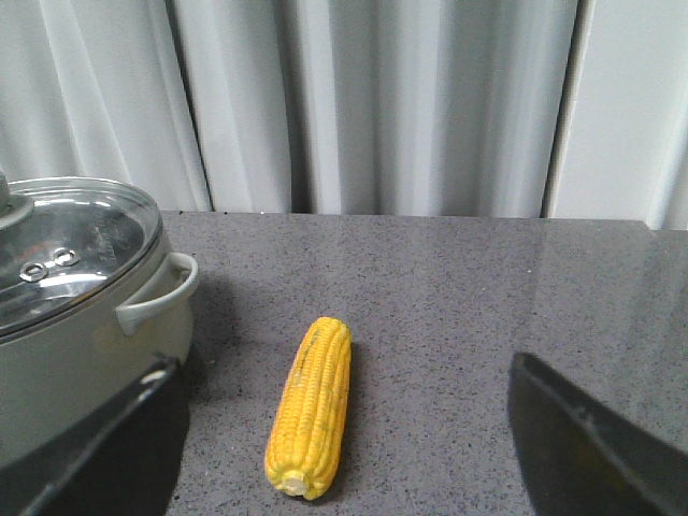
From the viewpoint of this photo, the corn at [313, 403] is 14.7in away.
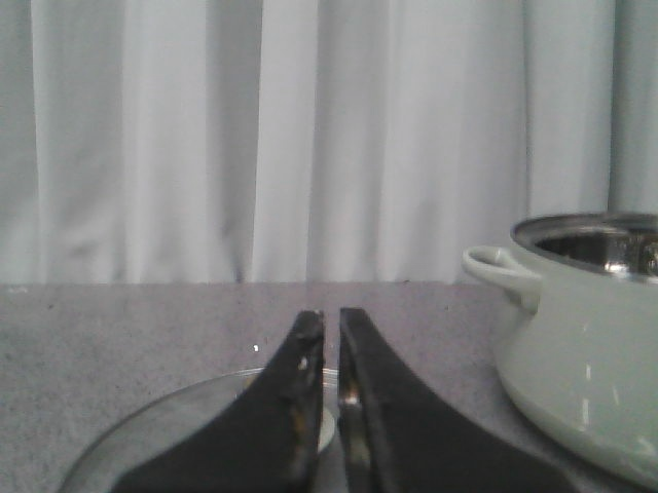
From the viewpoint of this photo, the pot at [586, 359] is 12.0in away.
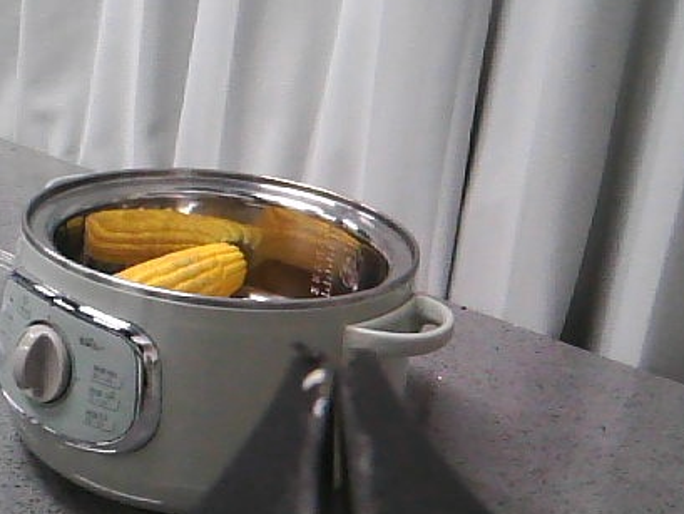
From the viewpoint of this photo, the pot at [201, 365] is 15.9in away.
